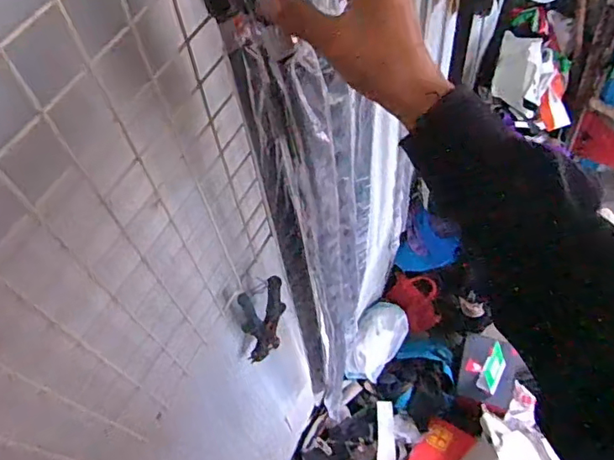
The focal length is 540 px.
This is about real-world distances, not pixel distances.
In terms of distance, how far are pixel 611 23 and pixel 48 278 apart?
232.7 cm

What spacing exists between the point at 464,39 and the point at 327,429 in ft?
3.955

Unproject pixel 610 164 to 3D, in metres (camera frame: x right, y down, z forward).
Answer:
(1.349, -0.293, 2.343)

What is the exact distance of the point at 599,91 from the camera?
2224 mm

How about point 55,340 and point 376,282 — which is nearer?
point 55,340

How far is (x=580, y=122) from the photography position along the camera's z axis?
7.862 ft

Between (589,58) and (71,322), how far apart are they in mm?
2352

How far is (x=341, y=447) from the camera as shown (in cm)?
166.5

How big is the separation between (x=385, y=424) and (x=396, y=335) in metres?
0.298

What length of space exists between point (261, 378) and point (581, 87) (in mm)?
1938

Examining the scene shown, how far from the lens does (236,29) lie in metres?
0.467

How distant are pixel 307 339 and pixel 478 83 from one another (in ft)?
4.019

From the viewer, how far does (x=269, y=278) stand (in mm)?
873

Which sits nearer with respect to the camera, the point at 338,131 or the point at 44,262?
the point at 44,262

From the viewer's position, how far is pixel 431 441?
1666mm

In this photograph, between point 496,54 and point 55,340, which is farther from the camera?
point 496,54

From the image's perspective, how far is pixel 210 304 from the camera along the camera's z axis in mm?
754

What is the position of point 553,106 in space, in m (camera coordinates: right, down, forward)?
(0.966, -0.484, 2.071)

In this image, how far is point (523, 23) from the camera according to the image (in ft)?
7.797

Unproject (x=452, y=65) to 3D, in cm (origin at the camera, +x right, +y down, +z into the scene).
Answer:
(36.2, -40.9, 133.1)

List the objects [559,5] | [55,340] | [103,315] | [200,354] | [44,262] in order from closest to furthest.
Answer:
[44,262] < [55,340] < [103,315] < [200,354] < [559,5]

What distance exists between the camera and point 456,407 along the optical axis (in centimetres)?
166.6

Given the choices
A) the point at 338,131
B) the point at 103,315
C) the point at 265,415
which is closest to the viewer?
the point at 103,315
